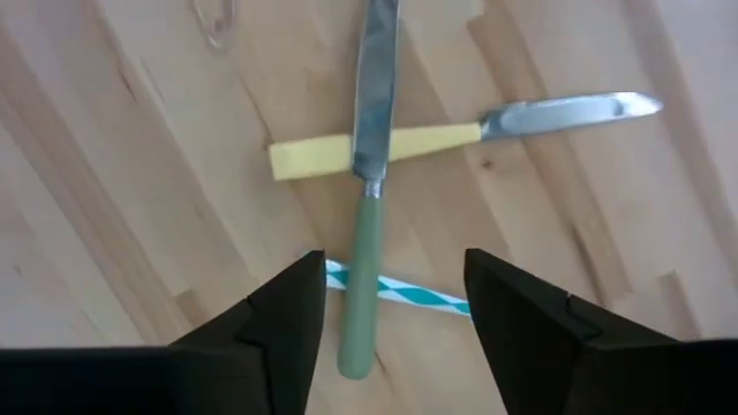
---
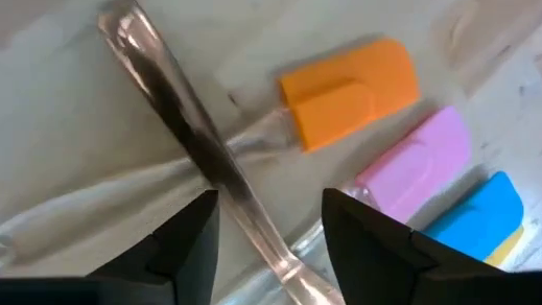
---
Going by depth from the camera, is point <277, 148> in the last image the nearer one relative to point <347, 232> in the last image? nope
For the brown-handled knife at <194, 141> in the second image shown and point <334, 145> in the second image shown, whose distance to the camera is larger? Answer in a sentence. Of the brown-handled knife at <194, 141> in the second image shown and point <334, 145> in the second image shown, the one sitting further away is point <334, 145> in the second image shown.
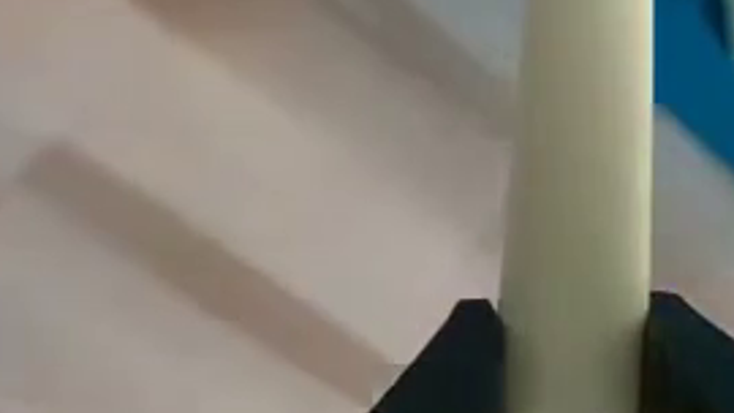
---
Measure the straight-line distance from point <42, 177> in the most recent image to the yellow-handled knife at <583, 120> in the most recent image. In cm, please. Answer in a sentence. The distance separating point <42, 177> in the most recent image and the yellow-handled knife at <583, 120> in the most recent image is roughly 21.2 cm.
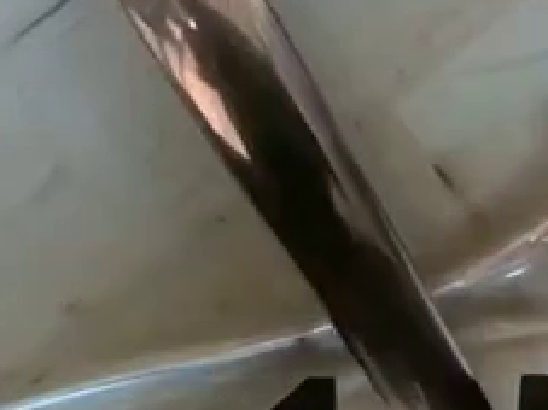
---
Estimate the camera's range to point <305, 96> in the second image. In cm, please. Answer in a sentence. The z-distance from the camera to point <305, 96> in the second image is 13.4 cm.
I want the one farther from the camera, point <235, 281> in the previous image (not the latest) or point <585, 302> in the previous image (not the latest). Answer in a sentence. Measured from the camera, the farther of point <235, 281> in the previous image (not the latest) and point <585, 302> in the previous image (not the latest) is point <235, 281> in the previous image (not the latest).
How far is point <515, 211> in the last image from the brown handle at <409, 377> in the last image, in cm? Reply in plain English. Straight-line distance, point <515, 211> in the last image to the brown handle at <409, 377> in the last image: 2.8 cm.
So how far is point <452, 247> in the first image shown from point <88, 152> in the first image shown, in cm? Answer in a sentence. The Euclidean distance from point <452, 247> in the first image shown to point <88, 152> in the first image shown measures 20.0 cm.
